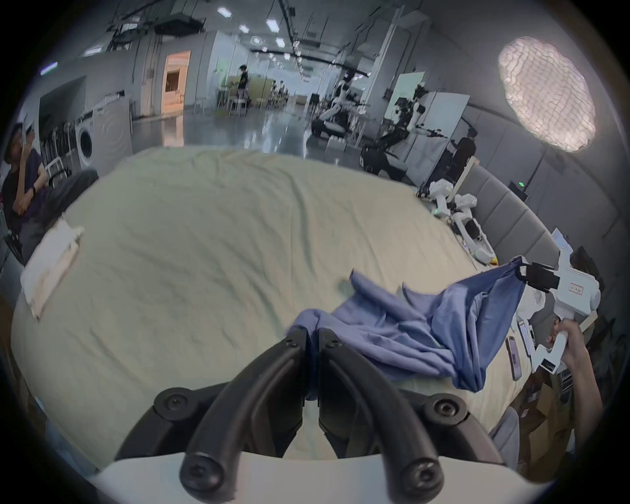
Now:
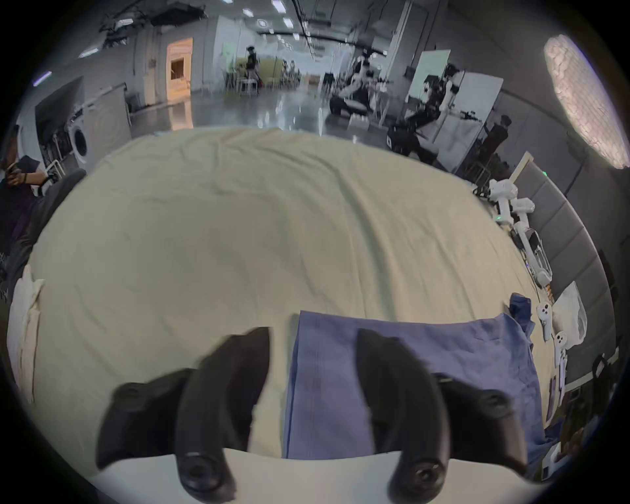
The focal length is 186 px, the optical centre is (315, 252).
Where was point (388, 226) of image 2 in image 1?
[317, 204]
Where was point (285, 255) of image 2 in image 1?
[256, 211]
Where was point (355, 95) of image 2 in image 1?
[336, 117]
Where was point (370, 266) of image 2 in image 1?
[299, 218]
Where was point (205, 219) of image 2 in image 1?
[217, 196]
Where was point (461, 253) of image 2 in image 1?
[372, 222]
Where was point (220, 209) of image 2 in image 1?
[224, 192]
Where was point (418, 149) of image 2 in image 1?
[387, 167]
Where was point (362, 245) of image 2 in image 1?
[297, 210]
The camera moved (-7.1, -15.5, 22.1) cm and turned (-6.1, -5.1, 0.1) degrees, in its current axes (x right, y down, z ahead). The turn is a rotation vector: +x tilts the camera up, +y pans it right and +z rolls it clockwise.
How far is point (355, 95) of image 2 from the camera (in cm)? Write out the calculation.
In image 1: (336, 117)
Lens distortion: too large to triangulate
Depth by eye ≈ 265.3 cm
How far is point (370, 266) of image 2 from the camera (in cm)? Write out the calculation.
In image 1: (299, 218)
Lens distortion: small
Corrected for the turn = (299, 218) rotated by (6.1, 5.1, -0.1) degrees = (315, 197)
Parallax in y = 197 - 266 = -69 px
Pixels from centre = 197 - 252 = -55 px
Depth = (focal length × move down - pixels from centre × move ahead) / parallax = (186 × (-15.5) - (-55) × 22.1) / (-69) = (-2883 - (-1215.5)) / (-69) = -1667.5 / (-69) = 24.2 cm
